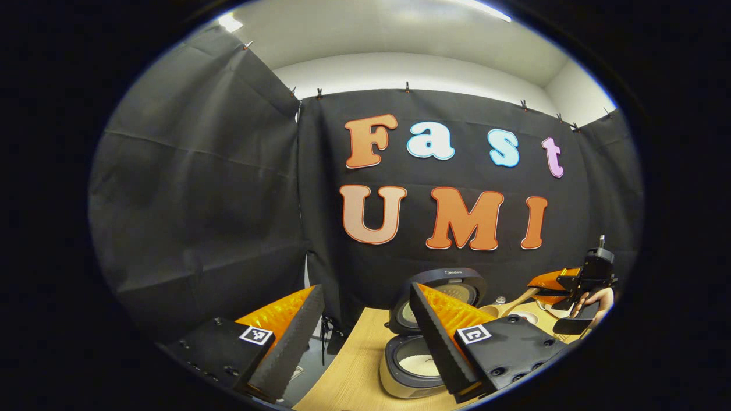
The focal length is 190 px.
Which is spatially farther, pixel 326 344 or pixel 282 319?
pixel 326 344

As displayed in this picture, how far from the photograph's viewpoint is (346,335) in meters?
1.008

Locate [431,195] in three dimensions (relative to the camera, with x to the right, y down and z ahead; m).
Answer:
(0.296, -0.049, 0.796)

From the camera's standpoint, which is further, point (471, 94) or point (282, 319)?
point (471, 94)

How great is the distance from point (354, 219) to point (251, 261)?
523 mm

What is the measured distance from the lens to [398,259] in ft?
2.736

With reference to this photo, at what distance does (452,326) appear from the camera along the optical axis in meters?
0.077

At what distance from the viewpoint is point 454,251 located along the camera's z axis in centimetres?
75.9

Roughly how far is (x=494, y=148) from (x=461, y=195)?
352mm

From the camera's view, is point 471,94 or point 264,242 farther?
point 471,94

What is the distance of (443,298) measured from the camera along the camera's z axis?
0.378ft

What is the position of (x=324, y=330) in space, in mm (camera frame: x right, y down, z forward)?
(-281, 976, 989)

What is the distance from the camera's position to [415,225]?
810 mm

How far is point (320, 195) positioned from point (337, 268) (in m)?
0.468

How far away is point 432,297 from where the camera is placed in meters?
0.121

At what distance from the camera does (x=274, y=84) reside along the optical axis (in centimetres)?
69.2

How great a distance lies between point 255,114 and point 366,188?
66.0 centimetres
